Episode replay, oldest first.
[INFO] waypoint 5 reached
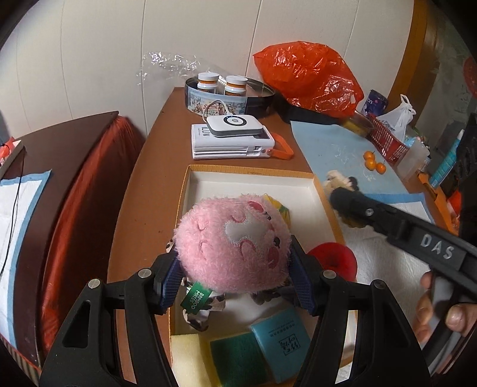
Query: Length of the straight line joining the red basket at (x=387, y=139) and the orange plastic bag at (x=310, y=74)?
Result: 37.5 centimetres
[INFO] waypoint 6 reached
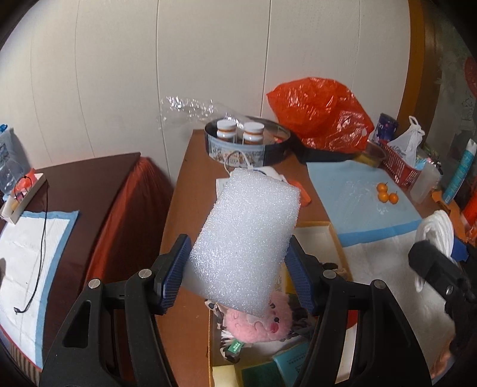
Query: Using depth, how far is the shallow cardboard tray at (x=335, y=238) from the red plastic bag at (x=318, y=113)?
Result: 33.4 centimetres
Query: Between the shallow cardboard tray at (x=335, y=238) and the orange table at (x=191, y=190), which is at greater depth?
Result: The orange table
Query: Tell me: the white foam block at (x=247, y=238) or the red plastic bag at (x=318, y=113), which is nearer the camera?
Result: The white foam block
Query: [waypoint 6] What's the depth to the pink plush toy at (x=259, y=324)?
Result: 15.1 centimetres
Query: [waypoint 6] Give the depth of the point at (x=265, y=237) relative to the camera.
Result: 10.3 centimetres
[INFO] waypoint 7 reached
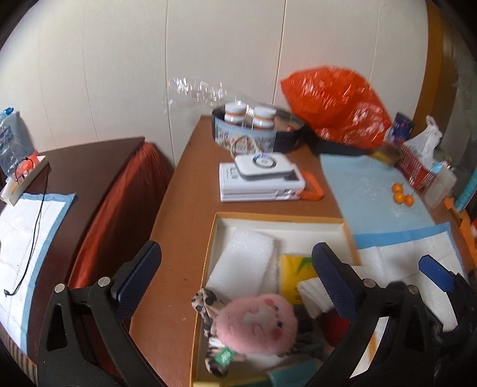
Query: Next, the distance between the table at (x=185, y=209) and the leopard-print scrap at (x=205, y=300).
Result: 17.4 centimetres
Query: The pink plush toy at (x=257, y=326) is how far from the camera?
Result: 12.0 centimetres
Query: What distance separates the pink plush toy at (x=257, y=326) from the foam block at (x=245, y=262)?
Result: 8.2 centimetres
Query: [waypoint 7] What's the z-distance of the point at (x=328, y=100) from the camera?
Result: 37.4 centimetres
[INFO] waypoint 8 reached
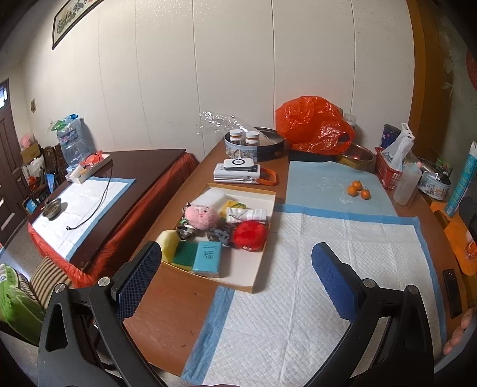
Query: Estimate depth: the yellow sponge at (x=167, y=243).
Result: 33.7 centimetres
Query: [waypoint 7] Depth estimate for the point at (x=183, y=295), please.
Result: 19.5 centimetres
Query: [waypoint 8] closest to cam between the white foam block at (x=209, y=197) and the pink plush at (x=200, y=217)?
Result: The pink plush
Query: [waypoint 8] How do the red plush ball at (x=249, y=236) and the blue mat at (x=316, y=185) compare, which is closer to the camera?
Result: The red plush ball
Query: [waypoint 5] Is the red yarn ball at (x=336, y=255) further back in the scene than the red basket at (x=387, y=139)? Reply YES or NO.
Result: NO
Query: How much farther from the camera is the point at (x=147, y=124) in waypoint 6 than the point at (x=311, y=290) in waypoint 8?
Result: 33.9 centimetres
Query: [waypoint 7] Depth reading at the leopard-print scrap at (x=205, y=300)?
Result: 15.2 centimetres
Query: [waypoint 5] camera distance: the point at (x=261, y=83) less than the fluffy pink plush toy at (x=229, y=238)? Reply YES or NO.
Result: NO
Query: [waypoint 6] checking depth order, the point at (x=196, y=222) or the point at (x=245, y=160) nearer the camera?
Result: The point at (x=196, y=222)
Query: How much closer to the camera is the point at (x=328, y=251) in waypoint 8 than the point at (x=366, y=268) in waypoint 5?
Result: 12.5 centimetres
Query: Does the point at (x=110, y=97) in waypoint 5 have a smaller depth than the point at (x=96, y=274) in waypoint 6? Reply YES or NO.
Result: NO
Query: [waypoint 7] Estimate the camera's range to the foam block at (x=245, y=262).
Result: 19.6 centimetres
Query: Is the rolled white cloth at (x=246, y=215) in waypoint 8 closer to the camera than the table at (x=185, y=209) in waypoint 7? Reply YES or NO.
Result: NO
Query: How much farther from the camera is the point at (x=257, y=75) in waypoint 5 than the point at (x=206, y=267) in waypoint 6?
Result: 49.0 centimetres
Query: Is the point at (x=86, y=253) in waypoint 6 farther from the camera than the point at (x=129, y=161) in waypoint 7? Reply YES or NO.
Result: NO
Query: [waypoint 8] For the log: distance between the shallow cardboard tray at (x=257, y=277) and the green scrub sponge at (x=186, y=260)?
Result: 14.3 centimetres
